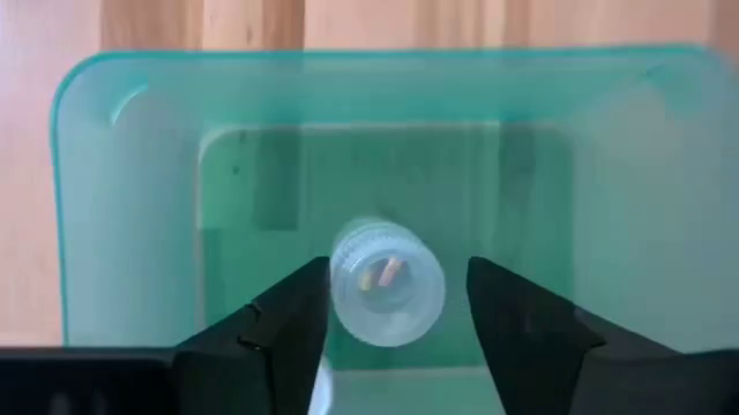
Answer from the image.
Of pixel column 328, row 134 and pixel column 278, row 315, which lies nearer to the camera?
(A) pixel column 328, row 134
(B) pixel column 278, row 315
B
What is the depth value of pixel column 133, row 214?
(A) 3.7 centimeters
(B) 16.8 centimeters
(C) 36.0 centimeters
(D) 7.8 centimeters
B
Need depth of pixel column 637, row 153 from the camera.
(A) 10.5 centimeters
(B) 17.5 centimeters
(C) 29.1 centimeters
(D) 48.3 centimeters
B
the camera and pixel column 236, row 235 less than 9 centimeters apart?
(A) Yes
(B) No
B
